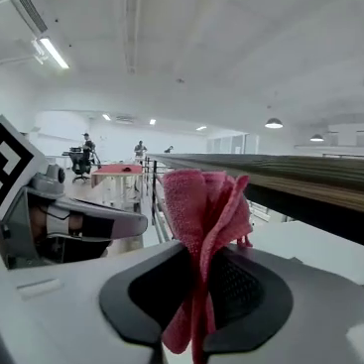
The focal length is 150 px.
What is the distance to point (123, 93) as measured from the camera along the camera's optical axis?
355.7 centimetres

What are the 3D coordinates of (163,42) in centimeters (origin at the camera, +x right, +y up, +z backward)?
(-47.6, 283.0, -233.6)

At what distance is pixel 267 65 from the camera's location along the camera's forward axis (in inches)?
97.49

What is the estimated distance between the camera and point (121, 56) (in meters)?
2.620

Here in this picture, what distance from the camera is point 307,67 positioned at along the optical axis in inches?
79.90

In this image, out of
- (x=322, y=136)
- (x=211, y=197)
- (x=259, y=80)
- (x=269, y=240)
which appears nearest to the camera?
(x=211, y=197)

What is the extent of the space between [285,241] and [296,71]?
12.042 ft

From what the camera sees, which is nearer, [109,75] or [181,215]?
[181,215]

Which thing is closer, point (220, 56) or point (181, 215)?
point (181, 215)

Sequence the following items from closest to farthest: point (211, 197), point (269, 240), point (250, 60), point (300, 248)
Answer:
point (211, 197) < point (300, 248) < point (269, 240) < point (250, 60)

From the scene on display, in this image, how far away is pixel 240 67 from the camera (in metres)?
2.770

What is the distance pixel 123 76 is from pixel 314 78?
4.847 m

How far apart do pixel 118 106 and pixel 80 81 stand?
4.215ft

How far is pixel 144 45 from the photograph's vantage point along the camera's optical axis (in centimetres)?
242.3

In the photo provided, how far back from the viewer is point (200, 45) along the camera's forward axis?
7.627 feet

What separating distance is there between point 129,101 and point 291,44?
4023mm

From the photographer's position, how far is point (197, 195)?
0.101 metres

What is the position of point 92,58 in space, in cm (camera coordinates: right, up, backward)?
(-219.5, 279.8, -262.4)

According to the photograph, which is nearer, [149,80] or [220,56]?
[220,56]

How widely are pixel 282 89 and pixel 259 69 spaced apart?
100.2 cm

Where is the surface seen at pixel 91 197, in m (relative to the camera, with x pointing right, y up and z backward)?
(-1.806, -0.332, -2.815)

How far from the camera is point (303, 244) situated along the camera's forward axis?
1.191m

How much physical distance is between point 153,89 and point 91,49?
1817 millimetres
